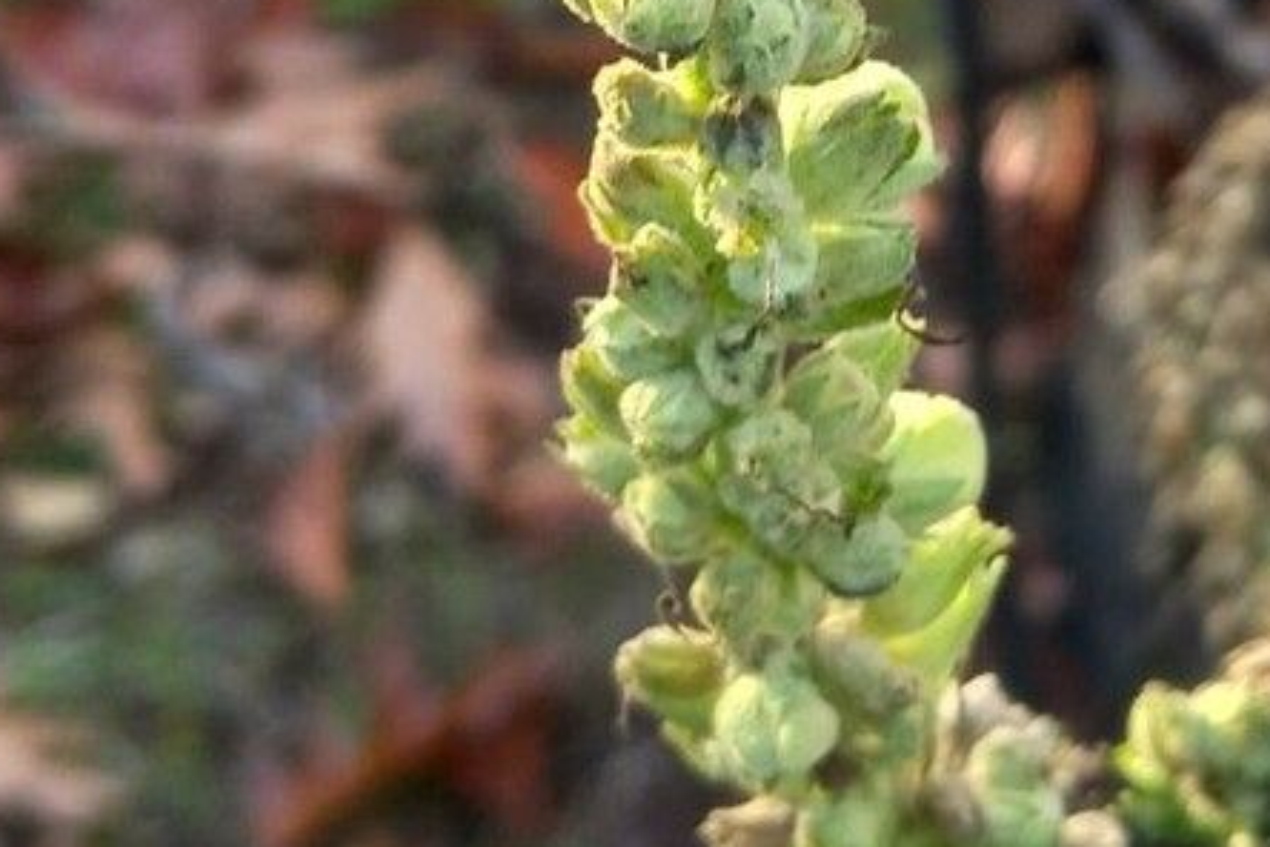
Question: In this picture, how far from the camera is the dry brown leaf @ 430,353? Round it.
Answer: 1.35 metres

